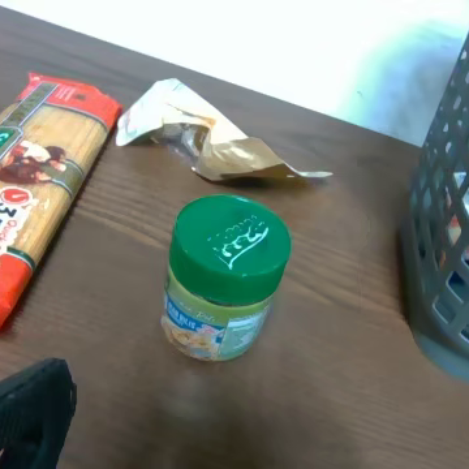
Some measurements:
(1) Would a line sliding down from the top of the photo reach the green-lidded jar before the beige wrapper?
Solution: No
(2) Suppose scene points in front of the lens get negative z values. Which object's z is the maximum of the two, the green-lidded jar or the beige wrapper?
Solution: The green-lidded jar
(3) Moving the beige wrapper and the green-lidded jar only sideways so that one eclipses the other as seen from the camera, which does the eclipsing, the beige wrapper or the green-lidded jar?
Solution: The green-lidded jar
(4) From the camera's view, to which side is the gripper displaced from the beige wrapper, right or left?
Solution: Right
